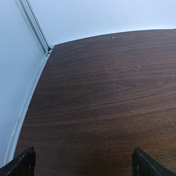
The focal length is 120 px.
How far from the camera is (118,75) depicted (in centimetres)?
23.7

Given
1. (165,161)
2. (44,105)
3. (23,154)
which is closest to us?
(23,154)

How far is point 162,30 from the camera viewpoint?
334 mm

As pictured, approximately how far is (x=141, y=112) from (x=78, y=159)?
0.11m

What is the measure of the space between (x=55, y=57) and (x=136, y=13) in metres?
0.30

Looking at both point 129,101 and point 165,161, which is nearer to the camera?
point 165,161

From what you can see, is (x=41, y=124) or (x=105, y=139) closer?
(x=105, y=139)

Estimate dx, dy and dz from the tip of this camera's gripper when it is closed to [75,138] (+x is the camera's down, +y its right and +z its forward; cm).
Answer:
(1.8, -1.5, 7.7)

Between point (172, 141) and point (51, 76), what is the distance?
0.898ft

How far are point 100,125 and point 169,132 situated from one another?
0.332 feet

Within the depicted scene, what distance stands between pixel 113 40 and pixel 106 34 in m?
0.07

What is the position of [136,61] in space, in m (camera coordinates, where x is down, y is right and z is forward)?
(-0.058, 0.107, 0.253)

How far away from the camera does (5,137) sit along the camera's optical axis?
0.662 ft

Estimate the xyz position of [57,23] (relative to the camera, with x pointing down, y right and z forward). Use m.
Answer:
(-0.227, -0.106, 0.385)

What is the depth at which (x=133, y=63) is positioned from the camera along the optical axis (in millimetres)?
251

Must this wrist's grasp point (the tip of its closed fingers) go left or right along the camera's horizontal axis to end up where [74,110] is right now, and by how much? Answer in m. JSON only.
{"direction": "left", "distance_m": 0.020}

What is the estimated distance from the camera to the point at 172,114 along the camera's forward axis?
154 mm

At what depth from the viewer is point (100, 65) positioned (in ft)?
0.88

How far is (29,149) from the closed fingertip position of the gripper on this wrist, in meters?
0.04

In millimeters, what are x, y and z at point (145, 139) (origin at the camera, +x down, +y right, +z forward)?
(68, 77, 144)

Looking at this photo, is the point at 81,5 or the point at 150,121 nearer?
the point at 150,121

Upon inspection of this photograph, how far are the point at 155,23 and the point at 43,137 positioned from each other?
476mm

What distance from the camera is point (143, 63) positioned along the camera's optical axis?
0.24 meters

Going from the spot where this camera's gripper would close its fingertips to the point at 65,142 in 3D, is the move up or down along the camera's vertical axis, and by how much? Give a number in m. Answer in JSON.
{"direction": "down", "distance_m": 0.025}

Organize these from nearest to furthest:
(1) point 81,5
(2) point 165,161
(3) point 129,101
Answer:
(2) point 165,161 < (3) point 129,101 < (1) point 81,5

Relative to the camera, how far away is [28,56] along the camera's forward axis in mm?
346

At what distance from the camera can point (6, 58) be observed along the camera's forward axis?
0.25 metres
